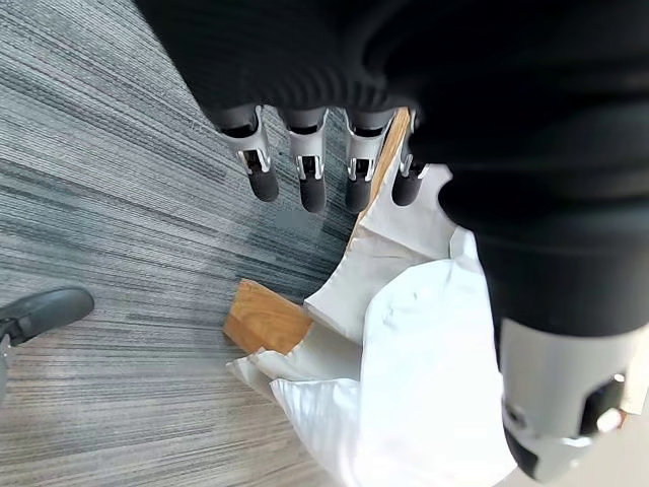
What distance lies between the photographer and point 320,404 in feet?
1.555

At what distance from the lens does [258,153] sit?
132 mm

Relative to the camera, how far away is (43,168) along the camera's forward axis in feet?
1.551

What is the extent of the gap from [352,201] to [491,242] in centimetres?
13.1

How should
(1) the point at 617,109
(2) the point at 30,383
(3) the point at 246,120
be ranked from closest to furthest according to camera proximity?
(1) the point at 617,109
(3) the point at 246,120
(2) the point at 30,383

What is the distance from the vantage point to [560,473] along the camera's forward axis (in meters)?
0.075

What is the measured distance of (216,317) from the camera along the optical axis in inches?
28.49

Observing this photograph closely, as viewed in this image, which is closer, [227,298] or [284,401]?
[284,401]

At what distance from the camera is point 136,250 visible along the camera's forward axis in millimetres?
583

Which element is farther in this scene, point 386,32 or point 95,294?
point 95,294

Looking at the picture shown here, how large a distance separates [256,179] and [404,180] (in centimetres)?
7.2

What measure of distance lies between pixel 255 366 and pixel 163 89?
21.01 inches

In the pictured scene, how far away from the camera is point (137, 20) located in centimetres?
50.4

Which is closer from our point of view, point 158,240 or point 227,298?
point 158,240

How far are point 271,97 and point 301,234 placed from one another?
0.756m

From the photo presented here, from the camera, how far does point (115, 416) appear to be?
628 millimetres

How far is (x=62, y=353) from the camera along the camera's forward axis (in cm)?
54.8

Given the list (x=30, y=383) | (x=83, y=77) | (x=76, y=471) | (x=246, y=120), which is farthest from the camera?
(x=76, y=471)

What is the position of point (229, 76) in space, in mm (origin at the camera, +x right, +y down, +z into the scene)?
(-23, -41, 70)

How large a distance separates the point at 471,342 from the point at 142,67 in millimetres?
643

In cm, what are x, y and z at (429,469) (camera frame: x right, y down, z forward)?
(11.3, 24.0, 36.8)

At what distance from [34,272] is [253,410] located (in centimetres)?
58.8

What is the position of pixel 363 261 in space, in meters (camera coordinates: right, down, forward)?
(0.051, -0.001, 0.508)
